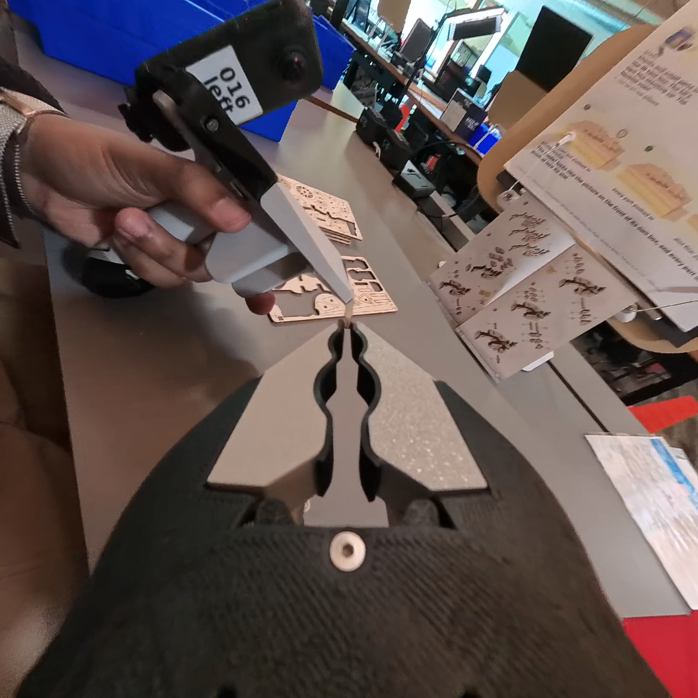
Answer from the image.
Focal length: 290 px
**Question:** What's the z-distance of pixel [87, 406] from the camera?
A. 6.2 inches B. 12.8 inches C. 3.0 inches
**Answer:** A

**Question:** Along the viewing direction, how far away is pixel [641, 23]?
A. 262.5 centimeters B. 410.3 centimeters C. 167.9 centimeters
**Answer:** B

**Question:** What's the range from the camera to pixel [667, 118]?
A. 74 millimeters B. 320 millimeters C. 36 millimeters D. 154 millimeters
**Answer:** B

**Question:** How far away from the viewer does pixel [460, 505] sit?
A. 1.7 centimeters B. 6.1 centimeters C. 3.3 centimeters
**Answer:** B

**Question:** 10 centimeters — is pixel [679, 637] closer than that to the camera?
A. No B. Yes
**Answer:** A

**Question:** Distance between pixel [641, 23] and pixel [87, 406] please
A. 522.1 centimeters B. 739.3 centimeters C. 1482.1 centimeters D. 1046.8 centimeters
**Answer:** B

